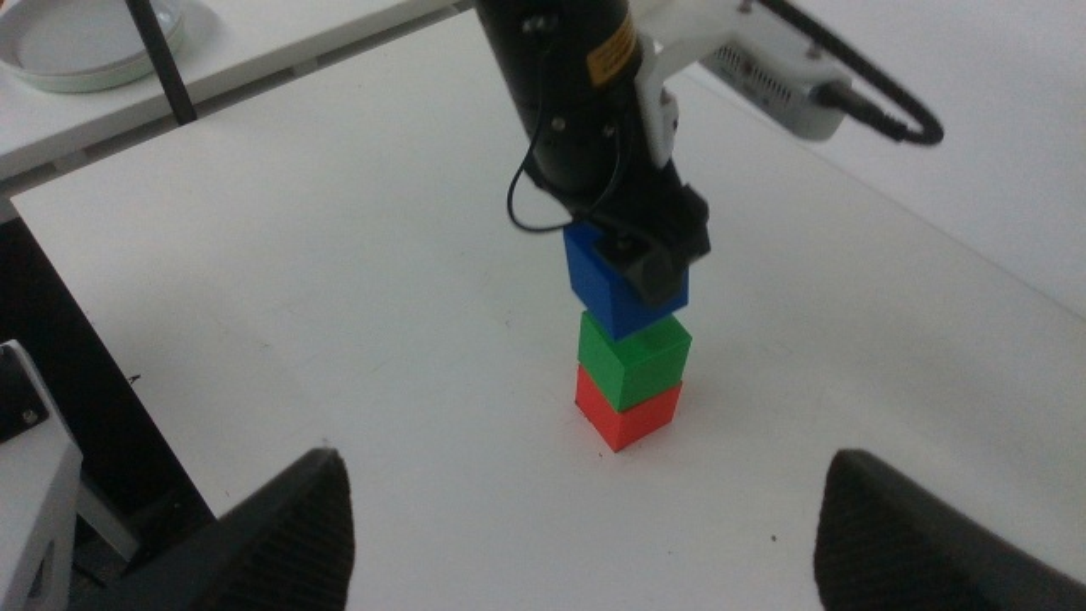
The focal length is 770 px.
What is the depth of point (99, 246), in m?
0.64
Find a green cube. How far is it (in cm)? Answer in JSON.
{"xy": [635, 365], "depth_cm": 46.1}
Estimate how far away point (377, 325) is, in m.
0.59
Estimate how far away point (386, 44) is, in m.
0.82
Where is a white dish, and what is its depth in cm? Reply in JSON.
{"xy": [73, 51], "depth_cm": 79.2}
